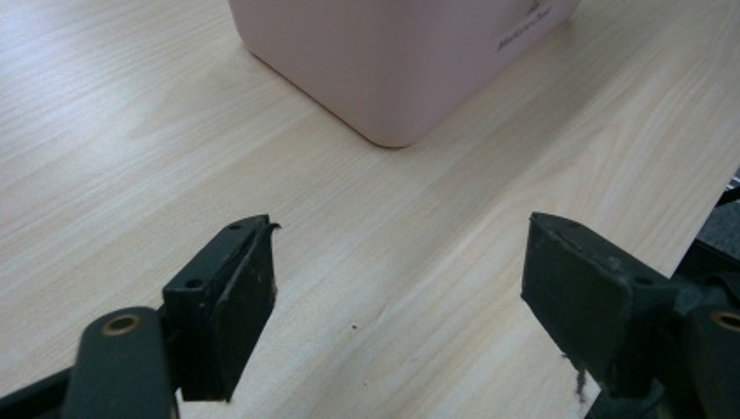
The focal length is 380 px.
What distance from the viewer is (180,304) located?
0.07 meters

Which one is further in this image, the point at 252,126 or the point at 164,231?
the point at 252,126

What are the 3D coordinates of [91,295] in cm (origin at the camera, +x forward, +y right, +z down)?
(15.8, -11.7, 3.6)

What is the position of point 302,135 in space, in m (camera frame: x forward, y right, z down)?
(0.210, -0.037, -0.041)

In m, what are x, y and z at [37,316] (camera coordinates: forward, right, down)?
(0.153, -0.135, 0.043)

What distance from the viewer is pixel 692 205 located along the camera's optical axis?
0.19m

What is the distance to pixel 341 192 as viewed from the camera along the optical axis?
190 mm

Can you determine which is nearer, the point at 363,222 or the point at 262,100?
the point at 363,222

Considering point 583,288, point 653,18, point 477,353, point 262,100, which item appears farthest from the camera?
point 653,18

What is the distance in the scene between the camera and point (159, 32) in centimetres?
25.6

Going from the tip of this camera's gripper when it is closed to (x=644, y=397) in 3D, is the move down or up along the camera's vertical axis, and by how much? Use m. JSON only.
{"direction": "down", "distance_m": 0.028}

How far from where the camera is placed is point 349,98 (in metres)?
0.19

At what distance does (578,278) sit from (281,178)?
14.9cm

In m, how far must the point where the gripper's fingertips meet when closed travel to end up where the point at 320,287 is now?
0.06

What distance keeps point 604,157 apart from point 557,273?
159mm

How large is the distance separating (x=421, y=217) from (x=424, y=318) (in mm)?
49

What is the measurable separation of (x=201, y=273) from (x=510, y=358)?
0.416 feet

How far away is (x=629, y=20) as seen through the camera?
0.929 ft

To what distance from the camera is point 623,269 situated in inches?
2.76

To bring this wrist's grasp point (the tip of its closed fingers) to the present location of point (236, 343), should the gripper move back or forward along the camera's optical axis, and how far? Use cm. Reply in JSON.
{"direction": "back", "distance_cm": 3.9}

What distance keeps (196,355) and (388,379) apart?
0.09m

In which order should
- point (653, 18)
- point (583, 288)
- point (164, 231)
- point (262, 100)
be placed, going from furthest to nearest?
point (653, 18) > point (262, 100) > point (164, 231) > point (583, 288)

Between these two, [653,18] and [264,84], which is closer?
[264,84]

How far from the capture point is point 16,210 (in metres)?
0.18

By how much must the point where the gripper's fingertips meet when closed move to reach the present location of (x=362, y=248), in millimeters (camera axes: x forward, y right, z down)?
(60, -13, 10)

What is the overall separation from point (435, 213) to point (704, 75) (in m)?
0.22

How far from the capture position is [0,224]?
175 mm
